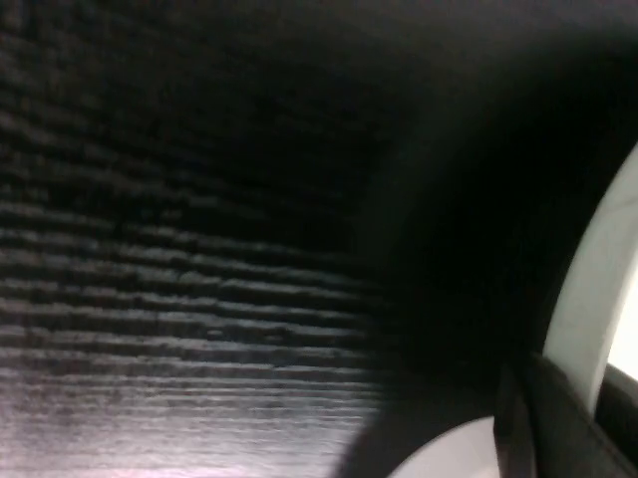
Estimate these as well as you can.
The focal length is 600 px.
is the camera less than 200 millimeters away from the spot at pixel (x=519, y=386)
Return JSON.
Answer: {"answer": true}
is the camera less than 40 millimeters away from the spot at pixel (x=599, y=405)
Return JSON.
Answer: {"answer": false}
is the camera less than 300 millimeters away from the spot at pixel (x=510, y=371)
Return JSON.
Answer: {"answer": true}
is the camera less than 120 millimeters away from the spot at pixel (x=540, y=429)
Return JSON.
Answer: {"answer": true}
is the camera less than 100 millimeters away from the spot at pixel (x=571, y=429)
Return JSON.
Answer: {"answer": true}
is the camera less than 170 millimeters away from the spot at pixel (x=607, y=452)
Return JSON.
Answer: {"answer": true}
